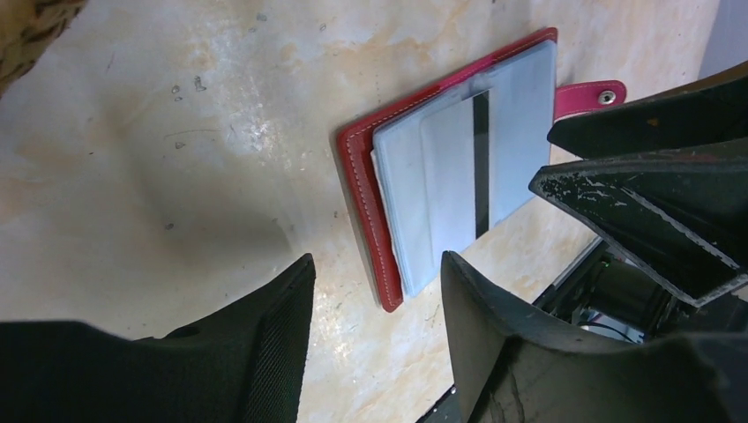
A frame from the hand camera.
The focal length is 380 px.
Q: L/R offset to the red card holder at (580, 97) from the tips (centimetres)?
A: right: 13.5 cm
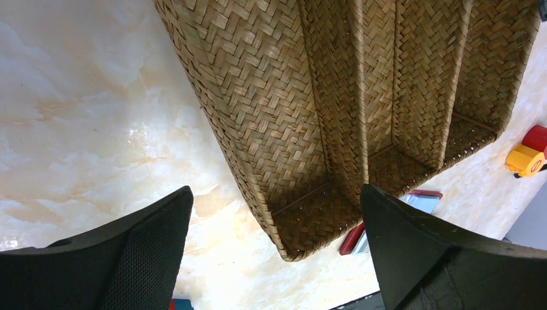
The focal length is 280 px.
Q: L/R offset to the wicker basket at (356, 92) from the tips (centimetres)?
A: right: 4.8 cm
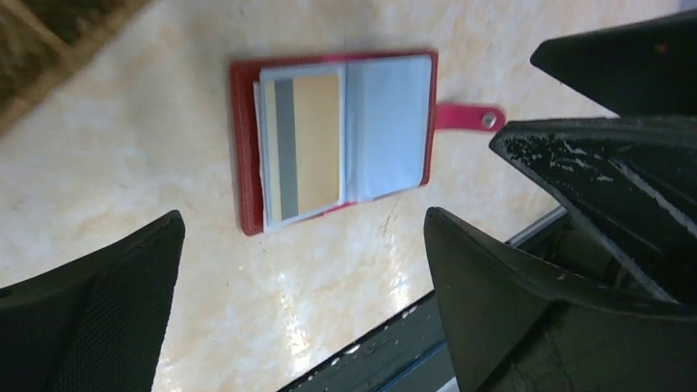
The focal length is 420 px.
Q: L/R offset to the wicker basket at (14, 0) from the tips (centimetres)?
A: left: 12.1 cm
